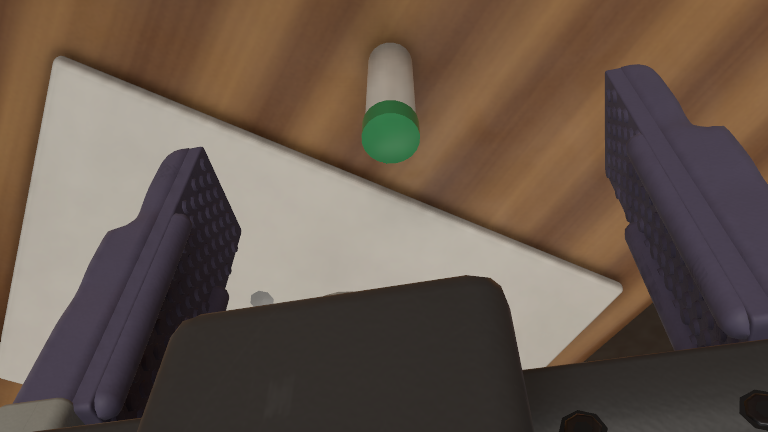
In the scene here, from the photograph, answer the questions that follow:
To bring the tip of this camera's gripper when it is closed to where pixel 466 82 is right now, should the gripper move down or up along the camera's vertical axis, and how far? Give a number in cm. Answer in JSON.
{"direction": "up", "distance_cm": 4.8}

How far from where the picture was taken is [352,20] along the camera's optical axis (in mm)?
279

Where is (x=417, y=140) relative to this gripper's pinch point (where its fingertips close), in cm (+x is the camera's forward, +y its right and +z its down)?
(8.1, 0.7, -1.4)

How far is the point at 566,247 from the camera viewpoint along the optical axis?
35.9cm

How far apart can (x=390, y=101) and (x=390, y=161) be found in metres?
0.023

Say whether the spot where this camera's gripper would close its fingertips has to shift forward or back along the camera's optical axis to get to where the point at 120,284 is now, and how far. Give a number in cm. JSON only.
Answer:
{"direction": "back", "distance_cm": 3.9}

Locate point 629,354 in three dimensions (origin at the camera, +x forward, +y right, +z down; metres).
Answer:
(1.605, 0.617, 0.348)

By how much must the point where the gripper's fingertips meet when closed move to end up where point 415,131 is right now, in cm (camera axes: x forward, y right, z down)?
(7.9, 0.6, -1.7)

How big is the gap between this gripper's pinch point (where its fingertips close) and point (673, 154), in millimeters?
64

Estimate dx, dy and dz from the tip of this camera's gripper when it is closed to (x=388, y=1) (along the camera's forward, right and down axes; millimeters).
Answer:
(116, -4, -77)

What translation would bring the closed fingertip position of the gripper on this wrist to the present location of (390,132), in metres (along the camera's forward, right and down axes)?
(0.077, -0.003, -0.016)

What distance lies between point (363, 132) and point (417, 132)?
20 millimetres

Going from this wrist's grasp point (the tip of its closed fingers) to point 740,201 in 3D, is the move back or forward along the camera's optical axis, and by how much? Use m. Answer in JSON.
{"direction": "back", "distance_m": 0.058}

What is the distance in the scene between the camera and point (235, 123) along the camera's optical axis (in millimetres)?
311

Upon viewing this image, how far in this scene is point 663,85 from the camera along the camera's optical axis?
5.20 inches

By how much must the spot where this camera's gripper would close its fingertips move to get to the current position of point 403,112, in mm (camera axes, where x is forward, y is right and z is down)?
(77, 2, -24)

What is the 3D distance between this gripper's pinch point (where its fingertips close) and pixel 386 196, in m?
0.170

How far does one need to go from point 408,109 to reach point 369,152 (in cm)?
2.2

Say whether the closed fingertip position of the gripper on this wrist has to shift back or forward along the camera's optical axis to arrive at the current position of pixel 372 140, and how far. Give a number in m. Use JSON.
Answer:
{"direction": "forward", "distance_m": 0.080}

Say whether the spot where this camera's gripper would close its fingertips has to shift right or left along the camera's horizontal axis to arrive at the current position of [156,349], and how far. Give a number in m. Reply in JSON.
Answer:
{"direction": "left", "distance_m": 0.048}
